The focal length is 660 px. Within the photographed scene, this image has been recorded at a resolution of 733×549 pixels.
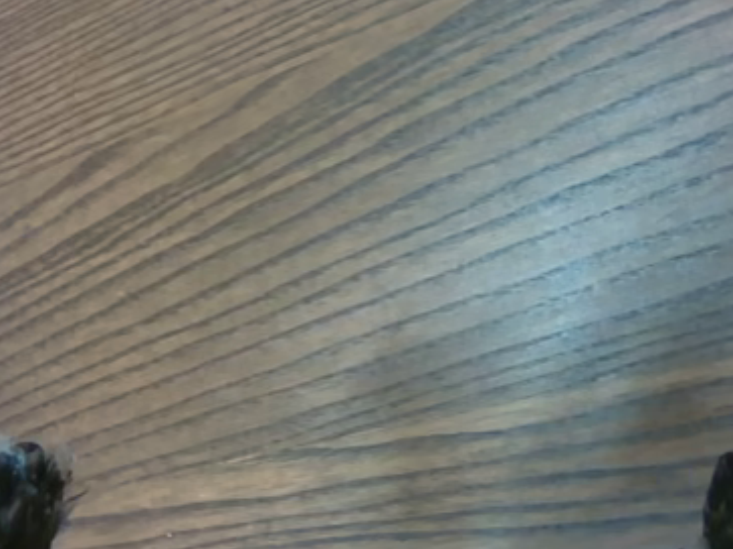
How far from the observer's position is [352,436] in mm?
199

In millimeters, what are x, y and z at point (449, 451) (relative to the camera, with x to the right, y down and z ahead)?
(24, 50, 187)

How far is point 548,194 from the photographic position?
0.18m

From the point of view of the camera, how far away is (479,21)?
19.2cm

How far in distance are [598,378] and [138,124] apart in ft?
0.59

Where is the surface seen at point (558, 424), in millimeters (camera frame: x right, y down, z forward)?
(52, 40, 176)

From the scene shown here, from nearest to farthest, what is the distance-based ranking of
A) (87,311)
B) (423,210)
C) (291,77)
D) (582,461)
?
(582,461), (423,210), (291,77), (87,311)

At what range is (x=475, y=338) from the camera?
7.35 inches

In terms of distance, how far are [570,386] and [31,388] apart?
0.19 m

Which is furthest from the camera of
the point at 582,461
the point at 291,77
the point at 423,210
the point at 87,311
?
the point at 87,311

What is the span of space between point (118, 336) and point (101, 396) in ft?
0.07

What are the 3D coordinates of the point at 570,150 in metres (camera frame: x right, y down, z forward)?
(0.057, -0.035, 0.180)

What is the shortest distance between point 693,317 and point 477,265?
58 mm

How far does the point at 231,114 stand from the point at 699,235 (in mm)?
151

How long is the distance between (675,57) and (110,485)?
22.4 cm

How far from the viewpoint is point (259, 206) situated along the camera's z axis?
21.7 cm

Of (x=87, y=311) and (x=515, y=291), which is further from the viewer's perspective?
(x=87, y=311)

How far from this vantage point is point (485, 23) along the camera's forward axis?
19.1 centimetres

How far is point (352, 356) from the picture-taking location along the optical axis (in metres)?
0.20

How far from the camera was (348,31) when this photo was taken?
20.9 centimetres

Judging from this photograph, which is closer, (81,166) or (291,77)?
(291,77)

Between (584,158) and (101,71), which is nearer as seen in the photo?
(584,158)

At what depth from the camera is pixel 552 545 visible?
175 millimetres
